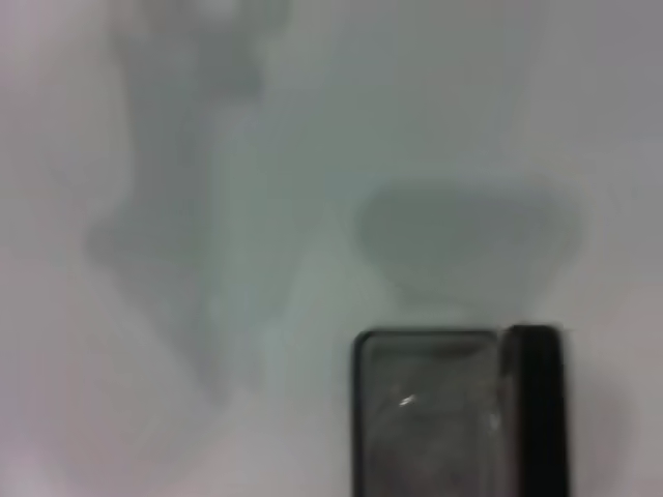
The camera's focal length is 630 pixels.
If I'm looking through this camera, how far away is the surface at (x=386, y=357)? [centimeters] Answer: 26.5
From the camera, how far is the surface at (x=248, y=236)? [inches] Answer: 10.2
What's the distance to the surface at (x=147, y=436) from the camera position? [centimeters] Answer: 24.3
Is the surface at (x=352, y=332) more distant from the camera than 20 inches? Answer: nope
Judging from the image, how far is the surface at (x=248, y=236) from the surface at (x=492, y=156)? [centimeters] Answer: 11.6
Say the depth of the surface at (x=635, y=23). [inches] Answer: 12.0
